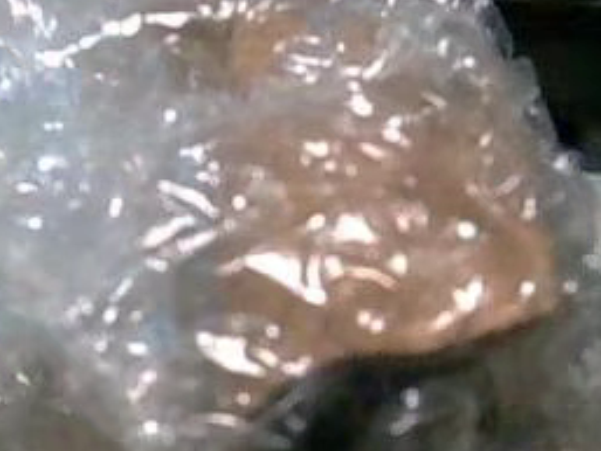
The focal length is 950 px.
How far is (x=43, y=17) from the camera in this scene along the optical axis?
84mm

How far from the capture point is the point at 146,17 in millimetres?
84

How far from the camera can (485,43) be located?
0.08m

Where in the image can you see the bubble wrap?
(225, 197)

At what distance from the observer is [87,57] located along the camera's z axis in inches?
3.23

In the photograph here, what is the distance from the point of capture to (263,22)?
8.2 cm
